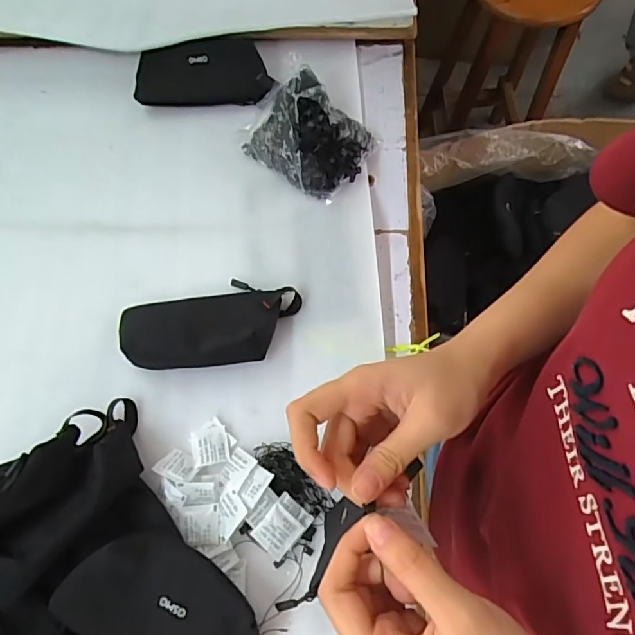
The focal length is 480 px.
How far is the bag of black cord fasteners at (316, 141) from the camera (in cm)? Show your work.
Endpoints: (269, 93), (353, 182)
Real size ≈ 16.0 cm
Size in the image = sqrt((353 - 269)^2 + (182 - 93)^2) = 122 px
Depth = focal length * real size / size in the image = 480 * 16.0 / 122 = 63.0 cm
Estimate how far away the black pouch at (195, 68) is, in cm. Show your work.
Endpoints: (136, 83), (274, 80)
Real size ≈ 19.6 cm
Size in the image = sqrt((274 - 136)^2 + (83 - 80)^2) = 138 px
Depth = focal length * real size / size in the image = 480 * 19.6 / 138 = 68.2 cm
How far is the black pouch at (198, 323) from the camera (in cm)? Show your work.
Endpoints: (118, 329), (302, 305)
Real size ≈ 21.6 cm
Size in the image = sqrt((302 - 118)^2 + (329 - 305)^2) = 186 px
Depth = focal length * real size / size in the image = 480 * 21.6 / 186 = 55.7 cm
